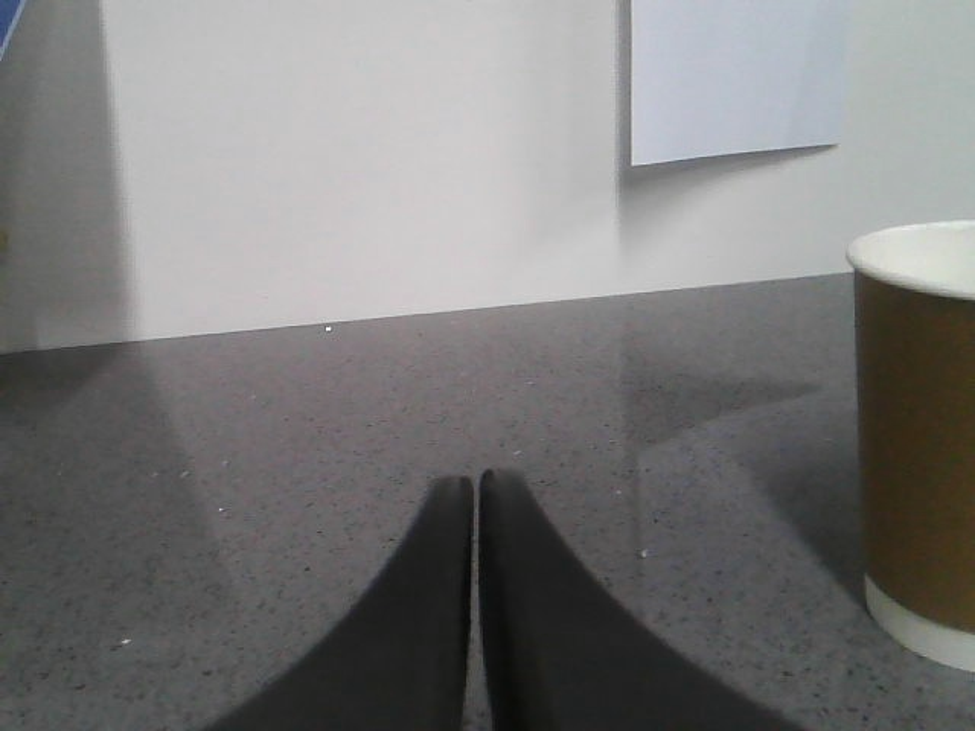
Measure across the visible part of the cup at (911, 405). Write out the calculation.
True span ~ 14.6 cm
Opposite edges: (911, 226), (911, 651)
Span in the image = 651 - 226 = 425 px
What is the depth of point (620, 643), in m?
0.072
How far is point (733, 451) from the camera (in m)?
0.385
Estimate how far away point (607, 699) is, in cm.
6.1
